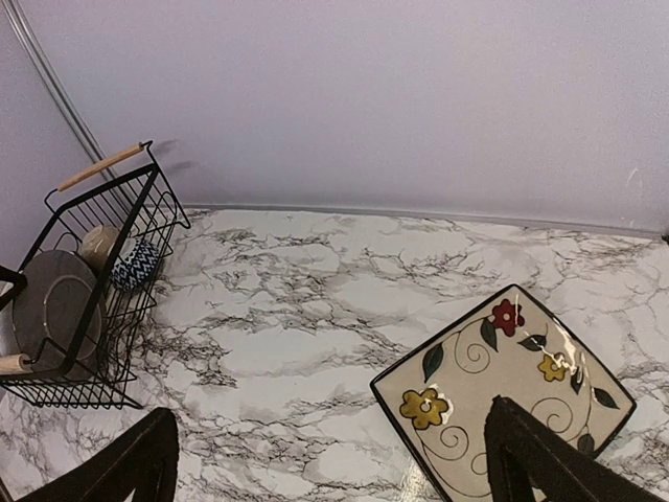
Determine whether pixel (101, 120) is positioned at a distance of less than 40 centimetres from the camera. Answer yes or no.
No
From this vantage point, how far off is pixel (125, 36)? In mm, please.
About 488 millimetres.
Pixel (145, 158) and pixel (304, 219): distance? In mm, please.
Approximately 405 millimetres.
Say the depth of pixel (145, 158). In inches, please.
28.2 inches from the camera.
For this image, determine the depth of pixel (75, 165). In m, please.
Pixel (75, 165) sits about 0.736 metres away.
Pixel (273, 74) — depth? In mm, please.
It's roughly 471 millimetres from the lens.
